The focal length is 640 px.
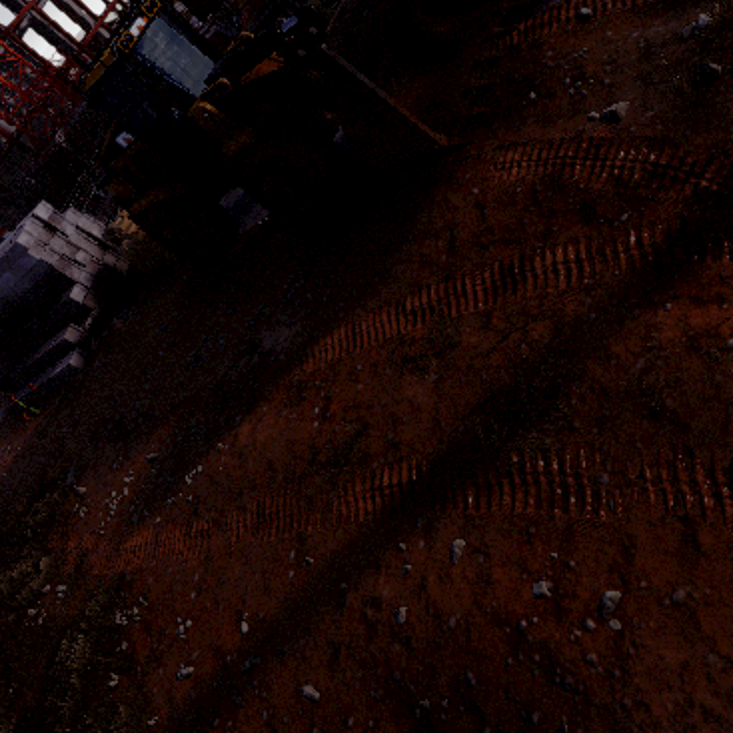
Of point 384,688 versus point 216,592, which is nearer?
point 384,688

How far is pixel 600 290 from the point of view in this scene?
6.62 m

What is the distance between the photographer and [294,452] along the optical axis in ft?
29.6

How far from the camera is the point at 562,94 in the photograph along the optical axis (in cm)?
901

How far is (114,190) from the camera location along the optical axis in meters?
15.4

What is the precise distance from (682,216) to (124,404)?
41.4 ft

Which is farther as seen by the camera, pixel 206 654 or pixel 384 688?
pixel 206 654

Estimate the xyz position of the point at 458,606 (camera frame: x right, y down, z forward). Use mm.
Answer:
(867, 2225, 5780)

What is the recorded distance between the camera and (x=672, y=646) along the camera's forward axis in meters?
4.37

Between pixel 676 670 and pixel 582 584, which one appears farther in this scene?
pixel 582 584

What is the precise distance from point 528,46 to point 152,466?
9810mm

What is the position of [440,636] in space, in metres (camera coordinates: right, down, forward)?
(0.70, 2.51, 5.81)

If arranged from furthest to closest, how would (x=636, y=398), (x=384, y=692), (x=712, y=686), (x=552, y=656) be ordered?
(x=384, y=692) → (x=636, y=398) → (x=552, y=656) → (x=712, y=686)

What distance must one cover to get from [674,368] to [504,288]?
2716 mm

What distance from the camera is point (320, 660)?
677 centimetres

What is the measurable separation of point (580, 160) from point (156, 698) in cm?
872

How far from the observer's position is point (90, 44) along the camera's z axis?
220ft

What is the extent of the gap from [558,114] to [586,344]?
4258 millimetres

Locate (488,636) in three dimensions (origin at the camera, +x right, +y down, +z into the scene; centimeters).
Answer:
(108, 236, 543)

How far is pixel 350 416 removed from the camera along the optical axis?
8.53 meters

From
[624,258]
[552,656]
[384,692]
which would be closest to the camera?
[552,656]

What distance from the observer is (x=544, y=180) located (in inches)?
322

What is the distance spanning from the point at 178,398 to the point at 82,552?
3.35 meters
